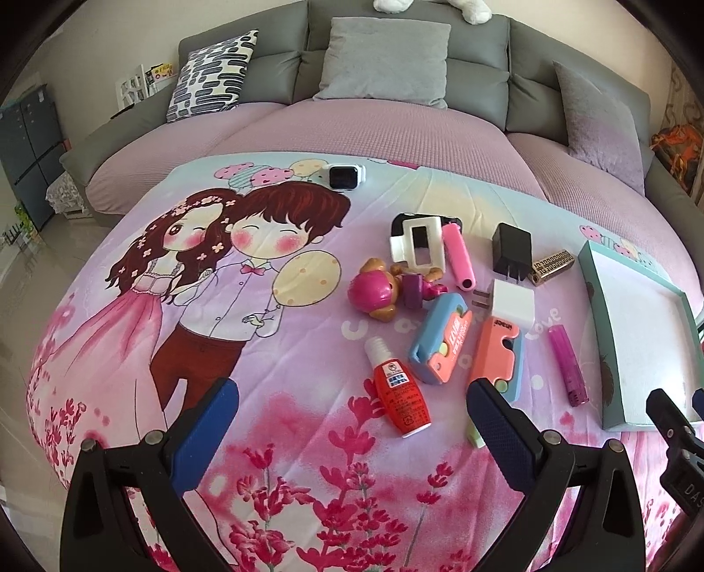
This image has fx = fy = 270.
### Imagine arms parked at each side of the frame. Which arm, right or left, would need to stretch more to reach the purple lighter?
Left.

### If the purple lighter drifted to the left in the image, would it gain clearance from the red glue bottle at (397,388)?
No.

